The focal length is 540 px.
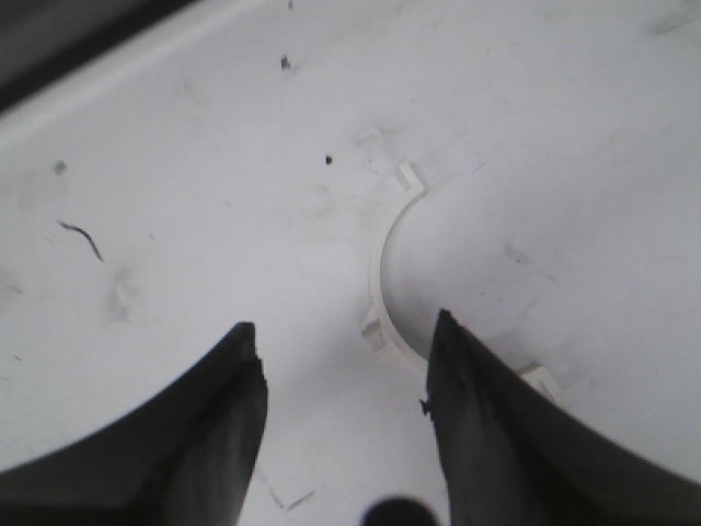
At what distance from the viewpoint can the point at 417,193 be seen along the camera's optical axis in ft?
1.010

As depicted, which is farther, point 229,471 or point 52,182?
point 52,182

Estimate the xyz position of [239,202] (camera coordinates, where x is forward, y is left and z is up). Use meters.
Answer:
(0.313, 0.065, 0.021)

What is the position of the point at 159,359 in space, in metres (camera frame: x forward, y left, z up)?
(0.301, 0.107, -0.068)

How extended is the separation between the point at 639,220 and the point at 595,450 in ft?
0.867

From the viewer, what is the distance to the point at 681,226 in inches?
11.77

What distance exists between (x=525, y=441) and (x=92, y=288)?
0.290 metres

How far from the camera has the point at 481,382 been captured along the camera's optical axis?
0.093 m

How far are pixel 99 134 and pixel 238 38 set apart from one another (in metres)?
0.100

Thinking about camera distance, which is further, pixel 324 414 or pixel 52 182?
pixel 52 182

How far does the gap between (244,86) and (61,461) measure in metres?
0.283

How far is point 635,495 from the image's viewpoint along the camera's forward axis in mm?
61

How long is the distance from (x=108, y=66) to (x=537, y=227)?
0.885 ft

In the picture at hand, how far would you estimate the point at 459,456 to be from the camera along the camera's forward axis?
0.334ft

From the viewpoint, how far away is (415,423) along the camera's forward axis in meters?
0.289

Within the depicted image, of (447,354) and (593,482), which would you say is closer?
(593,482)

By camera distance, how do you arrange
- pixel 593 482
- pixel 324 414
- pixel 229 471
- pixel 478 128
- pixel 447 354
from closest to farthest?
1. pixel 593 482
2. pixel 229 471
3. pixel 447 354
4. pixel 324 414
5. pixel 478 128

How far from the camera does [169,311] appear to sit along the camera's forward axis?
1.000 ft

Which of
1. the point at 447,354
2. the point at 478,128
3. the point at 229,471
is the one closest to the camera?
the point at 229,471

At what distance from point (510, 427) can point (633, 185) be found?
10.56 inches

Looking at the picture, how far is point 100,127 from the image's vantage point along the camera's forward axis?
1.056ft

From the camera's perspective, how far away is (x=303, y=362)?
0.297 meters

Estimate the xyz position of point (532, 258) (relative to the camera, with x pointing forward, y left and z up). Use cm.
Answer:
(30.0, -10.1, -1.1)
